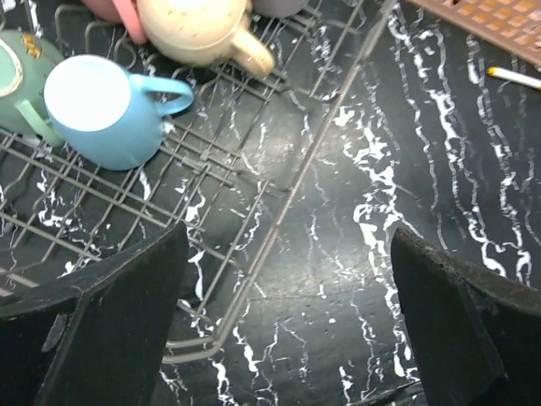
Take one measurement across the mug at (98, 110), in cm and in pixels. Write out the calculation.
Actual size ≈ 10.7 cm
Edge pixels: (44, 94), (163, 130)
Size in pixels = √((163 - 44)² + (130 - 94)²) = 124 px
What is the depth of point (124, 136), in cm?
28.8
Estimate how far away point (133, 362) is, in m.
0.098
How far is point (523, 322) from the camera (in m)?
0.062
